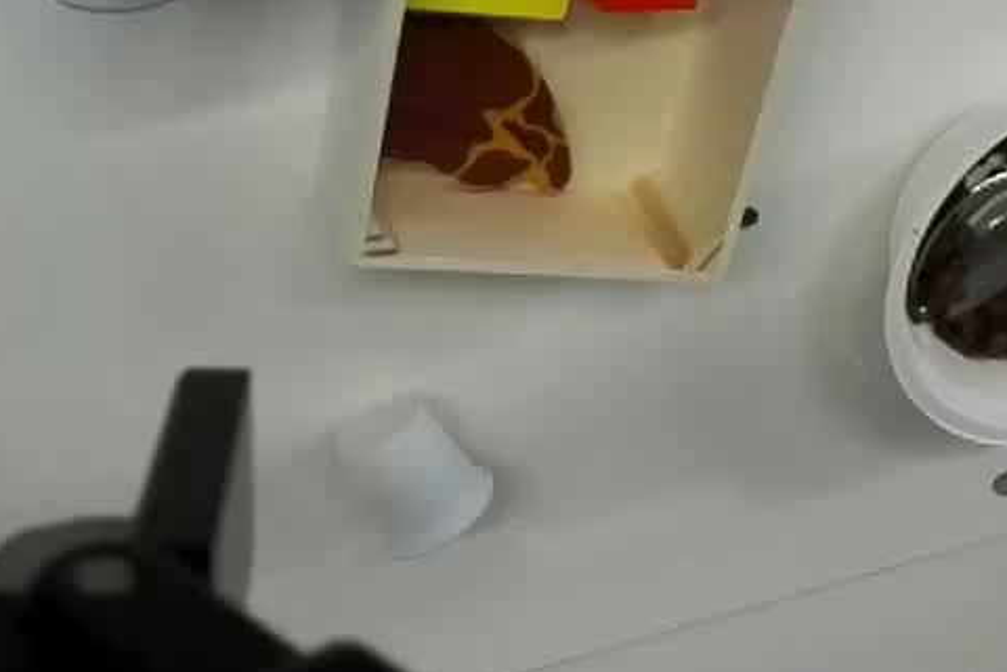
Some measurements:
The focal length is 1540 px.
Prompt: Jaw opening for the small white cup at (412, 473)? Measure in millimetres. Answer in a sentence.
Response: Measured across, the small white cup at (412, 473) comes to 51 mm.

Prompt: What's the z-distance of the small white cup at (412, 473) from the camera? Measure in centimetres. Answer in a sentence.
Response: The distance from the camera to the small white cup at (412, 473) is 58.2 cm.

